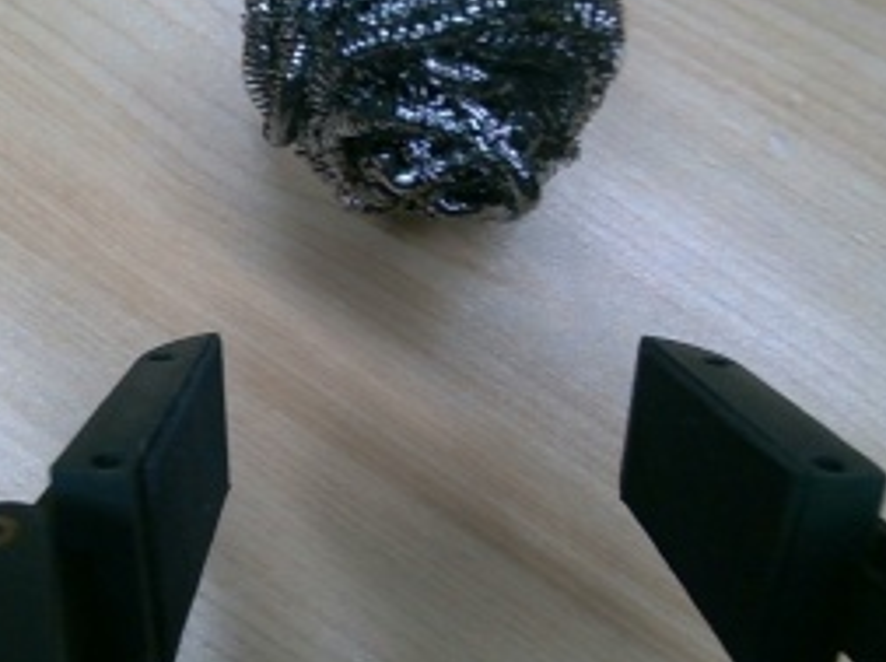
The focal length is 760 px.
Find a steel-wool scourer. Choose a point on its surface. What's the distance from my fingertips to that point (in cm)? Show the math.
Where the fingertips would meet: pixel (423, 408), depth ≈ 11.2 cm
Steel-wool scourer: pixel (435, 68), depth ≈ 9.0 cm
Forward = object depth − fingertip depth = 9.0 − 11.2 = -2.2 cm
Right of the fingertips ≈ 0.0 cm
Down from the fingertips ≈ -4.2 cm
Total distance = √(forward² + right² + down²) = √((-2.2)² + 0.0² + (-4.2)²) = 4.7 cm
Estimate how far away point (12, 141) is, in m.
0.135
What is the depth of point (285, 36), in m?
0.097
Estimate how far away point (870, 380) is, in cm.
13.2
